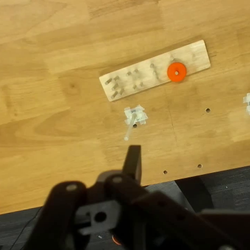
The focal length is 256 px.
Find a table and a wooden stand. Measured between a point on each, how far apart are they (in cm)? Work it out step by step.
Table: pixel (42, 114), depth: about 54.5 cm
Wooden stand: pixel (146, 74), depth: about 50.4 cm
Offset across the image: about 23.8 cm
Depth offset = 54.5 - 50.4 = 4.1 cm
Total distance = sqrt(offset across the image^2 + depth offset^2) = sqrt(23.8^2 + 4.1^2) = 24.2 cm
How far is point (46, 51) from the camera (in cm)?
50.0
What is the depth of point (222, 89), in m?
0.527
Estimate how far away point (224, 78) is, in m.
0.519
